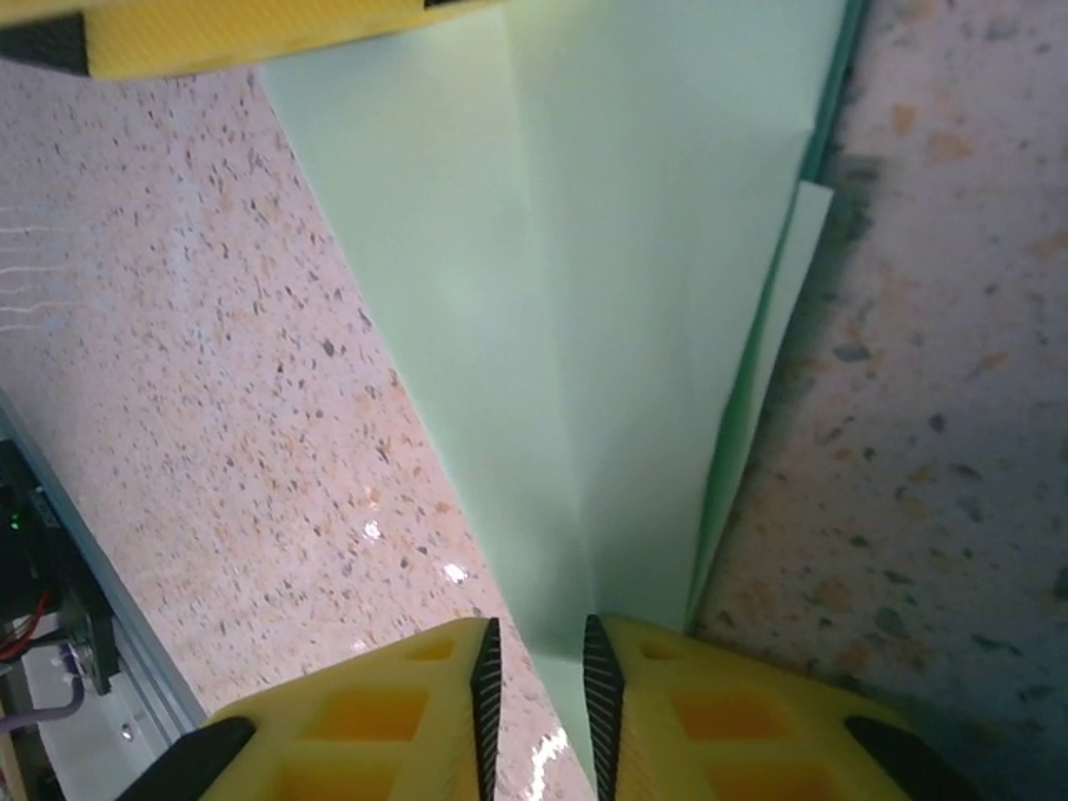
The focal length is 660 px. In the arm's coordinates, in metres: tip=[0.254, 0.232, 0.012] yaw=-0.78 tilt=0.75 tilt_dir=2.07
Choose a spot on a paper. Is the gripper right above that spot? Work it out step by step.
Paper: pixel (554, 182)
Where the gripper would land: (572, 631)
Error right in the image ≈ 0.000 m
Error up in the image ≈ 0.063 m
Image right, in the arm's axes = (cos(yaw), sin(yaw)) = (cos(-0.78), sin(-0.78)) = (0.711, -0.703)
Image up, in the arm's axes = (-sin(yaw), cos(yaw)) = (0.703, 0.711)
Move = error right × image right + error up × image up = 0.000 × (0.711, -0.703) + 0.063 × (0.703, 0.711) = (0.044, 0.045) m
Target = tip + move = (0.254, 0.232) + (0.044, 0.045) = (0.298, 0.277) m
Length of the move = √(0.044² + 0.045²) = 0.063 m
Lined up (within 0.02 m)? 0.063 ≥ 0.02, so no
